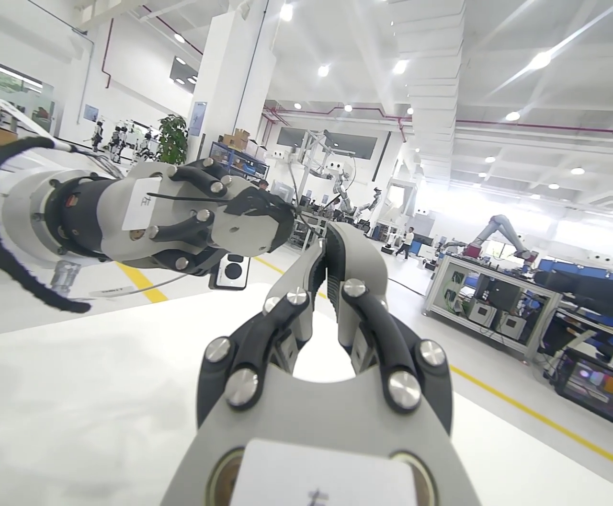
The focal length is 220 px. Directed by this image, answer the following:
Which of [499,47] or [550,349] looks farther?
[499,47]

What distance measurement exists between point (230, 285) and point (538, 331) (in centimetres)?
363.7

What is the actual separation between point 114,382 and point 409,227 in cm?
706.3

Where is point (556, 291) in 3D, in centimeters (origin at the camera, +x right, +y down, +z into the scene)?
(277.6, 65.1, 256.3)

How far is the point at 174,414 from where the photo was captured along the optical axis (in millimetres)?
269

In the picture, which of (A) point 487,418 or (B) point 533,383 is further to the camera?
(B) point 533,383

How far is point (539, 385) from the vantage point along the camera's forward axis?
214.7 centimetres

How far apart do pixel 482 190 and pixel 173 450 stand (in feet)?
25.720

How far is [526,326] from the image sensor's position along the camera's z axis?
8.609 feet

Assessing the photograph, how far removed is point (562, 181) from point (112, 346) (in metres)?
8.239

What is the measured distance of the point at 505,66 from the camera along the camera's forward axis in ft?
12.456

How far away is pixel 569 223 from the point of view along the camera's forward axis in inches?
208.61

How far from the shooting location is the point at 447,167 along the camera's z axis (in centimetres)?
626.4

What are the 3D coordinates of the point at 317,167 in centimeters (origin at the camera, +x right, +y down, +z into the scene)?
(-17.8, -160.7, 498.4)

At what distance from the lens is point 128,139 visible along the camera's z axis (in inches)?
216.63

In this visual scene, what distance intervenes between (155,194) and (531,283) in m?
3.735

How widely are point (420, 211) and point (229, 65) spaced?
19.543 feet

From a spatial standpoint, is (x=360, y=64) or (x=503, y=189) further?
(x=503, y=189)

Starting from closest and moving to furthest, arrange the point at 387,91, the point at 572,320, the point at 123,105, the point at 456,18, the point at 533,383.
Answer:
the point at 533,383
the point at 572,320
the point at 456,18
the point at 387,91
the point at 123,105

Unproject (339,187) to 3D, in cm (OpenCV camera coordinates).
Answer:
(26.7, -92.2, 397.4)

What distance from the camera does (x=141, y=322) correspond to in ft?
1.294

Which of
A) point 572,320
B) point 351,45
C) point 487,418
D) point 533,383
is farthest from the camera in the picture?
point 351,45

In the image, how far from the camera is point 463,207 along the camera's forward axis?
6.311 meters
